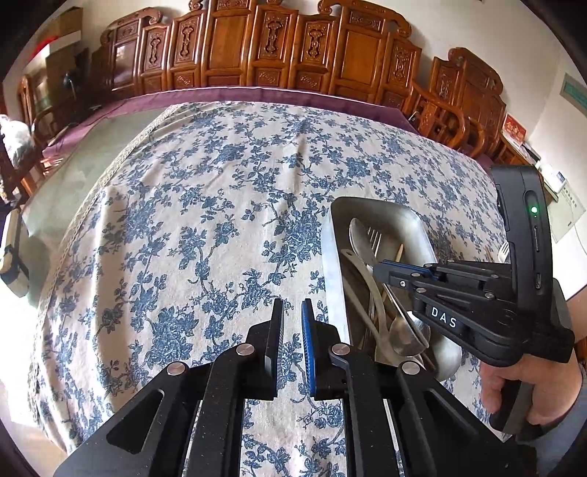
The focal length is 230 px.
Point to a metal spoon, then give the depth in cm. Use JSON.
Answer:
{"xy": [409, 332], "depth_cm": 18.5}

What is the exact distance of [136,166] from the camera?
0.326m

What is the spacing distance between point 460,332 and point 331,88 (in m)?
1.268

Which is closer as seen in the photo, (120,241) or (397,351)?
(397,351)

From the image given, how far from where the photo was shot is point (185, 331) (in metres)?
0.194

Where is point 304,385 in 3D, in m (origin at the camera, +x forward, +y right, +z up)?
(0.182, 0.011, -0.125)

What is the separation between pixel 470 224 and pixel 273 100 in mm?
872

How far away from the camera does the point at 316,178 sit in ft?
1.139

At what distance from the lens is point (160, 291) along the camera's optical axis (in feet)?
0.697

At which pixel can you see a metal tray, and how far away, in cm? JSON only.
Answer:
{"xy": [333, 257], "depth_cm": 20.9}

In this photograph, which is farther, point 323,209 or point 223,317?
point 323,209

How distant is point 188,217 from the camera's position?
272 mm

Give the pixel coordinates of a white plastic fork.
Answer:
[505,250]

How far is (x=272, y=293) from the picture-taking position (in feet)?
0.758

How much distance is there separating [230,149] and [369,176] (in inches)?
10.00

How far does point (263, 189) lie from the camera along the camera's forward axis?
12.55 inches

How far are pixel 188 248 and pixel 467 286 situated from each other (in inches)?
11.27

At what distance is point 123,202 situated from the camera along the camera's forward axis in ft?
0.887

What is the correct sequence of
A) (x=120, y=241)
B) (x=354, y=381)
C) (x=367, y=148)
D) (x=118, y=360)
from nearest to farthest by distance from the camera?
(x=354, y=381)
(x=118, y=360)
(x=120, y=241)
(x=367, y=148)

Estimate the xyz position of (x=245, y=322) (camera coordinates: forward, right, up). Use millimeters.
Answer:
(210, -47, -71)
